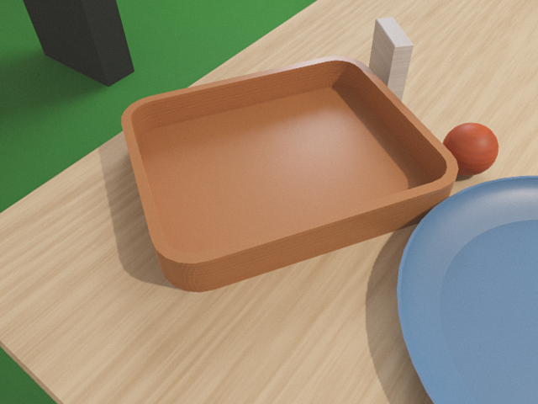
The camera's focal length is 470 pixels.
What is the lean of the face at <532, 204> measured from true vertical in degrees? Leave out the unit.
66
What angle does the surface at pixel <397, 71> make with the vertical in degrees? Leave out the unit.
0
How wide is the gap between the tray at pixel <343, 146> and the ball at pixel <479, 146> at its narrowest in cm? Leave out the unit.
0.5
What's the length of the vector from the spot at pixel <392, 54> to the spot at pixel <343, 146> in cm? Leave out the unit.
8.6
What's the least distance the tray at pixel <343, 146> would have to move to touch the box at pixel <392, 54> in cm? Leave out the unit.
0.7
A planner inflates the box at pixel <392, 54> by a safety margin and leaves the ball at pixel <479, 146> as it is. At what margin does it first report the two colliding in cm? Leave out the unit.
6.8
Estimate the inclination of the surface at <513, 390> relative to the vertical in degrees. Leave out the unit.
90
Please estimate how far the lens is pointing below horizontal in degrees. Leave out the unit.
47
